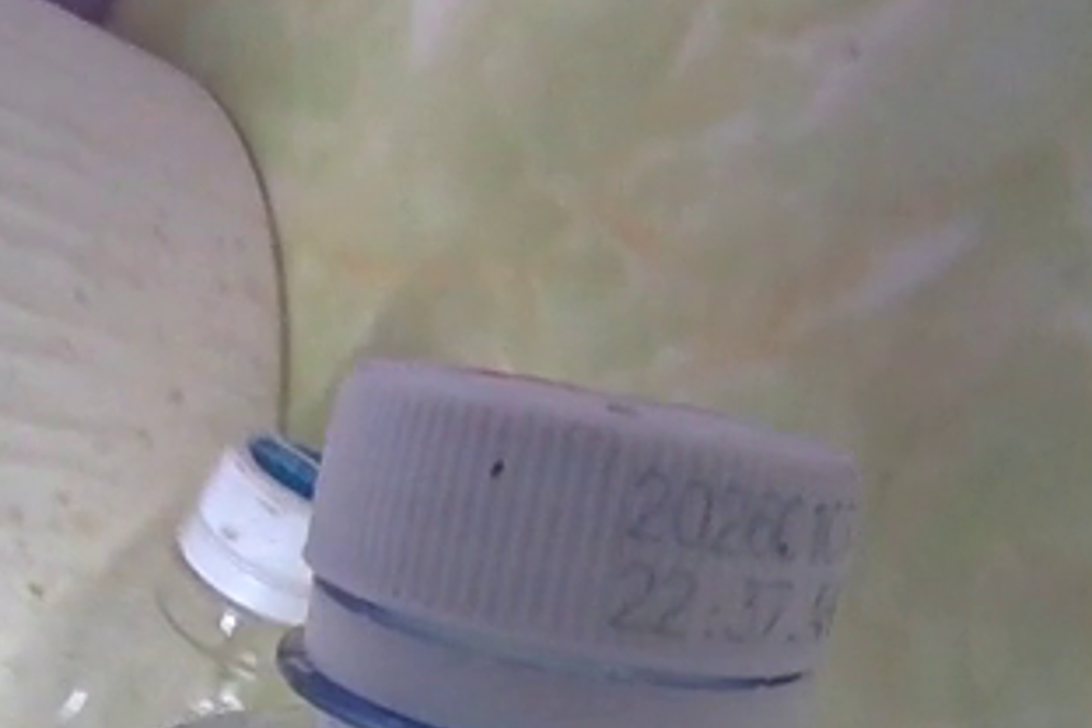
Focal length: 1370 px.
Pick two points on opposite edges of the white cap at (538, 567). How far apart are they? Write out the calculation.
Actual span: about 3.3 cm
Edges: (313, 525), (829, 623)
Span in the image = sqrt((829 - 313)^2 + (623 - 525)^2) = 525 px
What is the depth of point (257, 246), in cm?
29.7
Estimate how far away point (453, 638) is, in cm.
7.9
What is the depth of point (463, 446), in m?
0.08
